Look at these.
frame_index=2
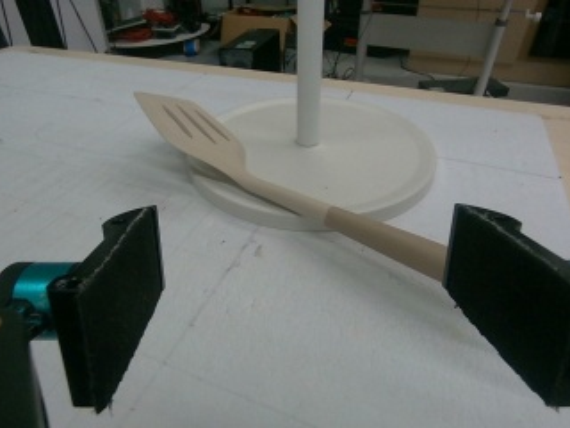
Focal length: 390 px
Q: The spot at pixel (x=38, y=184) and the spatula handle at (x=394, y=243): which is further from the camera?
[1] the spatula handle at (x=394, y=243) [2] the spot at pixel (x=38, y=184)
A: 2
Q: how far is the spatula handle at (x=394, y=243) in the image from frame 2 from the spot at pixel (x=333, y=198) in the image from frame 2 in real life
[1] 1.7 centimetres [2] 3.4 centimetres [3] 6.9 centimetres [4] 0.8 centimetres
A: 3
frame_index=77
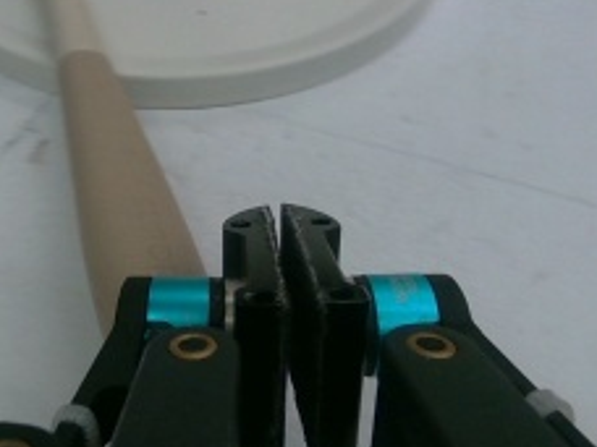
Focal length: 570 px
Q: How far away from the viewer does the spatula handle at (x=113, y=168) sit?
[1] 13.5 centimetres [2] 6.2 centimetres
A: 1
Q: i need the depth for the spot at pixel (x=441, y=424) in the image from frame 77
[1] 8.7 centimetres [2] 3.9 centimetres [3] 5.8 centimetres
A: 3
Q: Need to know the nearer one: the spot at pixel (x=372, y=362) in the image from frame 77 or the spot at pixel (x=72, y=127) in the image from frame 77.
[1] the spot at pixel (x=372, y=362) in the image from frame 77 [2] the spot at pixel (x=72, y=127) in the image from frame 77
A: 1
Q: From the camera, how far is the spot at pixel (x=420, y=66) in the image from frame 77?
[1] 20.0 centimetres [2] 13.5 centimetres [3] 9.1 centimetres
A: 1
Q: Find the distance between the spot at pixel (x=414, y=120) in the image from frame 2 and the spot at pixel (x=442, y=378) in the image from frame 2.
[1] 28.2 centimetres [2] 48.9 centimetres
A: 1
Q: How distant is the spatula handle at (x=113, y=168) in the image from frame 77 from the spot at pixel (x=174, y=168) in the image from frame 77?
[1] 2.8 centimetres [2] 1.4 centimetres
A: 1
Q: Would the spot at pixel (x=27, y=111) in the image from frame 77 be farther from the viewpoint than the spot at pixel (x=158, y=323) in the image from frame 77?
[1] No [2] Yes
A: 2
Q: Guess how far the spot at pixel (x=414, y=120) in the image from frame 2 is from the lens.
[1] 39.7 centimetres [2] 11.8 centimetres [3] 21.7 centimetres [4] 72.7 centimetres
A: 1
